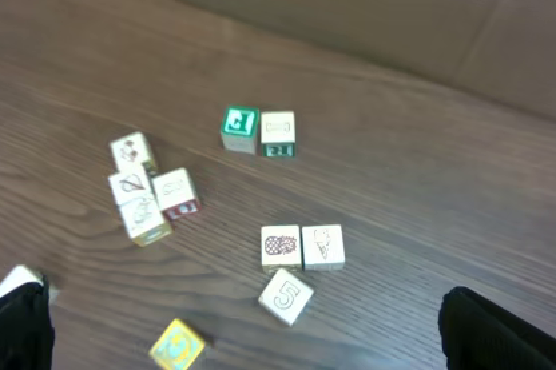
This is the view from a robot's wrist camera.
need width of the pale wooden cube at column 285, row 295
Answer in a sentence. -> It's about 3.0 cm across.
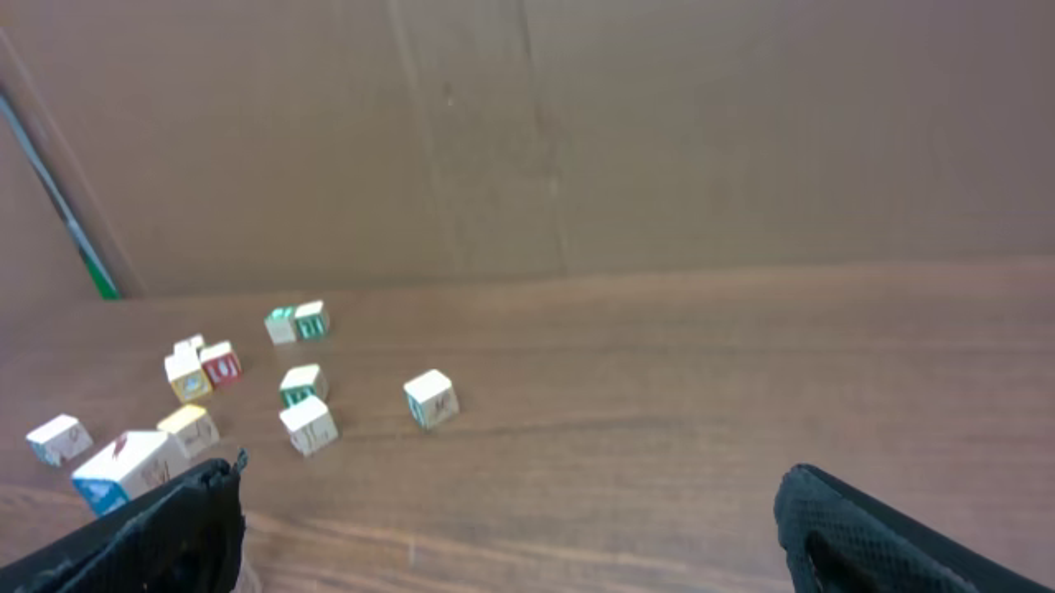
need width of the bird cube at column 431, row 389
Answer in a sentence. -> It's about 3.5 cm across.
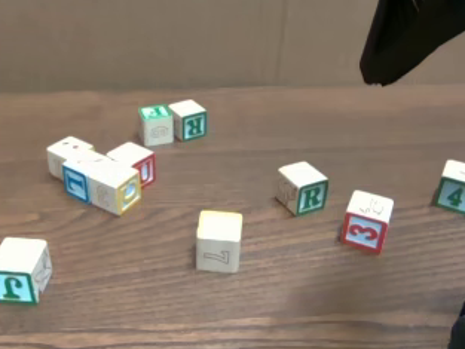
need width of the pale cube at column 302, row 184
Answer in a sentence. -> It's about 4.2 cm across.
